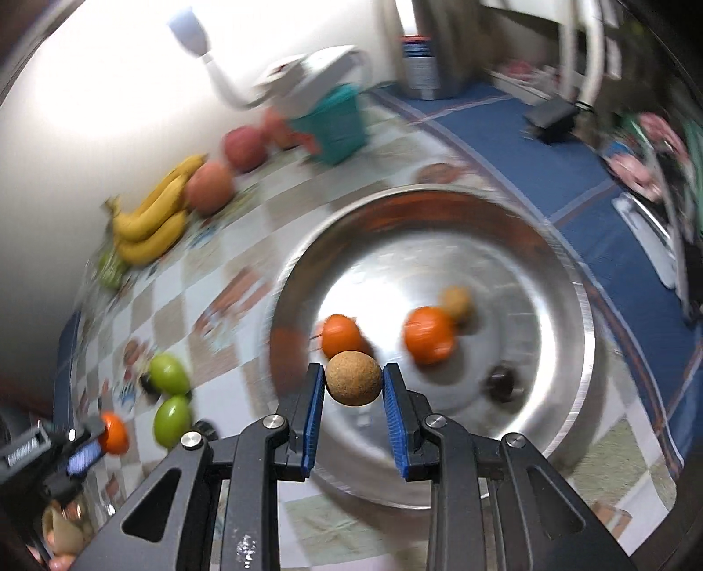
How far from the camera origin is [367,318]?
20.8 cm

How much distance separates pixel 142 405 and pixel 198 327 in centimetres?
13.9

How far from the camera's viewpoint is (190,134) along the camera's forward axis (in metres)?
0.336

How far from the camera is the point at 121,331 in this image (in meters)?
0.312

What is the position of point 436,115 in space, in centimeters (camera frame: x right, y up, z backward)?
(12.3, 26.5, -30.0)

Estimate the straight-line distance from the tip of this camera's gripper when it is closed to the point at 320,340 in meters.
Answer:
0.051

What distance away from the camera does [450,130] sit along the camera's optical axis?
0.277 metres

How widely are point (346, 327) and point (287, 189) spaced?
0.218 m

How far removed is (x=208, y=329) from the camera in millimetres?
252

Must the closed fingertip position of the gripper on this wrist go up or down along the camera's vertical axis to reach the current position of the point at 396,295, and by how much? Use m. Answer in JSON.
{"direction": "up", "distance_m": 0.042}

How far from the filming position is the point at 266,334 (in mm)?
190

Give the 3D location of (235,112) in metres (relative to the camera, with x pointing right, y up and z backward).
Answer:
(-0.192, 0.319, -0.341)

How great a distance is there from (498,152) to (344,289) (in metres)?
0.239

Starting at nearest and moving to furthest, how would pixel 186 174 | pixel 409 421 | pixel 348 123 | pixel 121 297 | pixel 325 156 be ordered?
pixel 409 421
pixel 348 123
pixel 325 156
pixel 186 174
pixel 121 297

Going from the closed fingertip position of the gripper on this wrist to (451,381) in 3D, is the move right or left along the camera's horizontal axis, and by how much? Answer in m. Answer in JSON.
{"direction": "right", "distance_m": 0.068}

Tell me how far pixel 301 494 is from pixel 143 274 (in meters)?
0.405

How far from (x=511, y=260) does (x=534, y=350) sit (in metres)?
0.072

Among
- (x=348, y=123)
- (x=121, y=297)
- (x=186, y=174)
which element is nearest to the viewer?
(x=348, y=123)

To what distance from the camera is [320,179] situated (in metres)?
0.296

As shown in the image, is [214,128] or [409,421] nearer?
[409,421]

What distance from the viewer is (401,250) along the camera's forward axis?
0.223 meters

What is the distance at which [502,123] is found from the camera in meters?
0.263

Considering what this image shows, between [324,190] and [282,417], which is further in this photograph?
[324,190]

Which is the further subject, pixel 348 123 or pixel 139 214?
pixel 139 214

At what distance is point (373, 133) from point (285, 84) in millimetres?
157

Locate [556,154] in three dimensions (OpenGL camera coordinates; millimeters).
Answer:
(251, 179, -218)

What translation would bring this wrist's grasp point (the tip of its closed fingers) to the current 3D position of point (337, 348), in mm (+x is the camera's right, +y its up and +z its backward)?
(-9, 7, -41)
